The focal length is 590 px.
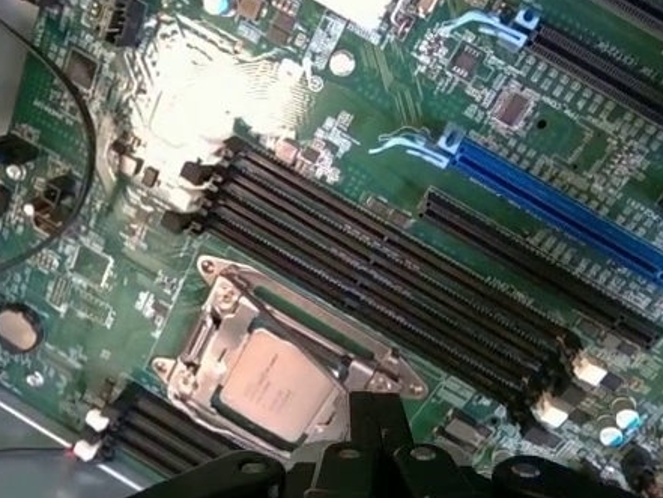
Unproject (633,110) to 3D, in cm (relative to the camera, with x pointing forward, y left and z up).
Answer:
(18.0, -9.2, 4.2)

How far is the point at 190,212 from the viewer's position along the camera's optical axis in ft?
0.701

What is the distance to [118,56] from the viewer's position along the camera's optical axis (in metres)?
0.212

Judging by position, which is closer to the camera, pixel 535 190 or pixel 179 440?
pixel 535 190

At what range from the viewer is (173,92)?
212 millimetres

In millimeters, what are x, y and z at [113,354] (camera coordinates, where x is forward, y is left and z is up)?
(261, 97, -47)

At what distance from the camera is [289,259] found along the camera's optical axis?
222 mm

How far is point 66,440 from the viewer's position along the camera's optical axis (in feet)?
0.916

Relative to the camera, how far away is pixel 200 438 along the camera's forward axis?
261 millimetres

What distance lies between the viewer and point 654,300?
0.199m

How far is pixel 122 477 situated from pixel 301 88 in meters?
0.201

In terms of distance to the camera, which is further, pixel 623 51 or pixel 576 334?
pixel 576 334

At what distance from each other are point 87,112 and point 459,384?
6.74 inches

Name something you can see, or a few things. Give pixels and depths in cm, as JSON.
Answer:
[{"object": "cpu", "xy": [272, 385], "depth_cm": 23.7}, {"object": "green motherboard", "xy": [360, 140], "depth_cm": 20.3}]

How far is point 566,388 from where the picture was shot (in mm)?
198

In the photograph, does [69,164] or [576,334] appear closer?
[576,334]

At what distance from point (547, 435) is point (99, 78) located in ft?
0.675

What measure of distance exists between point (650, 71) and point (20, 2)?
22.7cm
